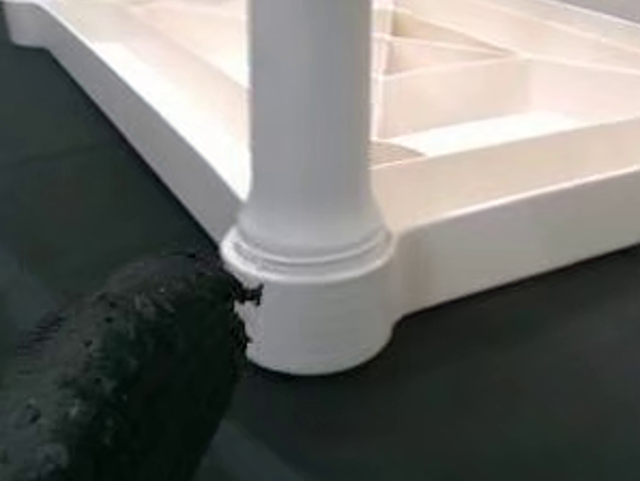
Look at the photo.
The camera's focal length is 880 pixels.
Of the two, the spot at pixel (469, 342) and the spot at pixel (31, 9), the farther is the spot at pixel (31, 9).
From where the picture was taken, the spot at pixel (561, 172) is about 29 cm away.
The real-world distance between the spot at pixel (456, 20) and the spot at pixel (553, 303) is approximately 32 cm.
Checking the spot at pixel (553, 303) against the spot at pixel (456, 20), the one with less depth is the spot at pixel (553, 303).
The distance of the spot at pixel (31, 9) from the spot at pixel (561, 172) is about 40 cm.
